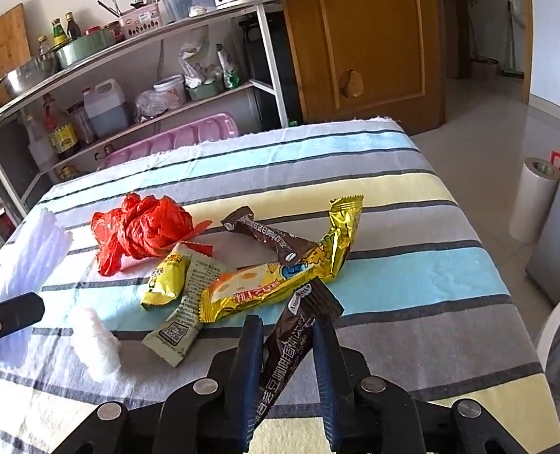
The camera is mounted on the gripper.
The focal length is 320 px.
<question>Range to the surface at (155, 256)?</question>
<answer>0.25 meters</answer>
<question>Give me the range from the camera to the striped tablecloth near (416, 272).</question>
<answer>0.19 meters</answer>
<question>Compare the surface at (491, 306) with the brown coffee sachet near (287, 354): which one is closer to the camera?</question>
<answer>The brown coffee sachet near (287, 354)</answer>
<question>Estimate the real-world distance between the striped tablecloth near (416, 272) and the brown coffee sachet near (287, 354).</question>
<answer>0.12 meters</answer>
